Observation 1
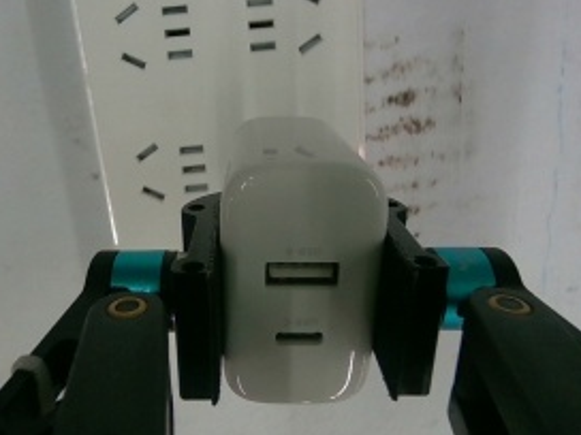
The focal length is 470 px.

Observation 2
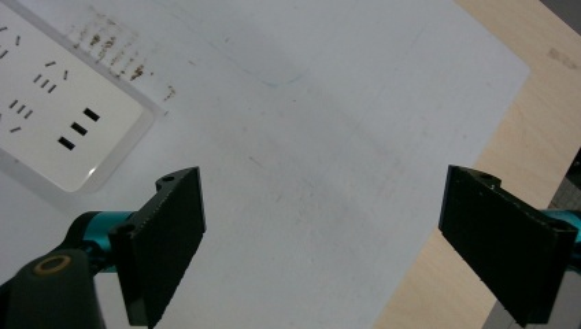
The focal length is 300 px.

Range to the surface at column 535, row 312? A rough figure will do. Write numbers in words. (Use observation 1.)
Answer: seventy-four millimetres
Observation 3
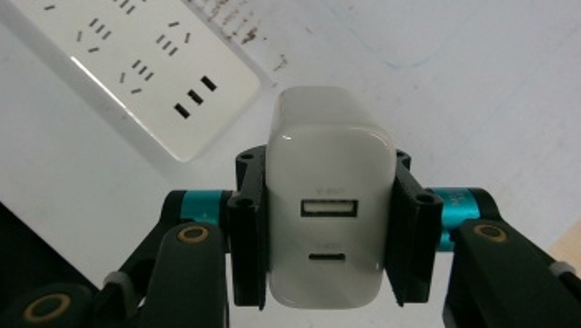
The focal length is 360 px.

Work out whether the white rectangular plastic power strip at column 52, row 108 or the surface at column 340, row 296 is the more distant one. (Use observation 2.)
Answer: the surface at column 340, row 296
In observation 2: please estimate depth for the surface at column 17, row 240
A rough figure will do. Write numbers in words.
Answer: two hundred forty millimetres
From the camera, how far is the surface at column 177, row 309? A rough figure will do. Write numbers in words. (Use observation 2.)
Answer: two hundred fifty-four millimetres
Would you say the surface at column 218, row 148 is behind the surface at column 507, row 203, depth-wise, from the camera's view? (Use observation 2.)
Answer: yes
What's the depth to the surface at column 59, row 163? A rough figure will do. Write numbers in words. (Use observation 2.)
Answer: two hundred twenty-two millimetres
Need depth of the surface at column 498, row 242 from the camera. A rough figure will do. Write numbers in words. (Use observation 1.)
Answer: two hundred one millimetres
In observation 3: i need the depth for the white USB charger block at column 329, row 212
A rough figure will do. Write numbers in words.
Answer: eighty-eight millimetres
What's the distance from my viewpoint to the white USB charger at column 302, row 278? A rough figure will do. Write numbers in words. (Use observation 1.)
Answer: eighty-seven millimetres
